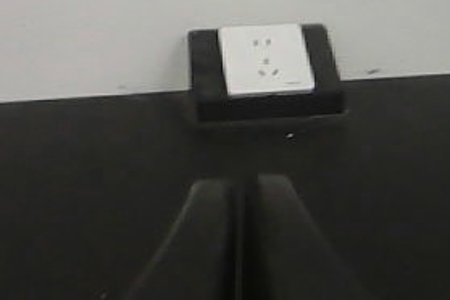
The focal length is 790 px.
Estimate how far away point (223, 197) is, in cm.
10.9
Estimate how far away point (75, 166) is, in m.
0.684
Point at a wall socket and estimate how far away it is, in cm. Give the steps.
Location: (266, 60)
Endpoints: (223, 62), (308, 57)
Apparent size = √((308 - 223)² + (62 - 57)²) = 85 px
Actual size ≈ 8.7 cm
Depth = focal length · actual size / apparent size = 790 · 8.7 / 85 = 80.9 cm
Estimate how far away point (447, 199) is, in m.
0.628
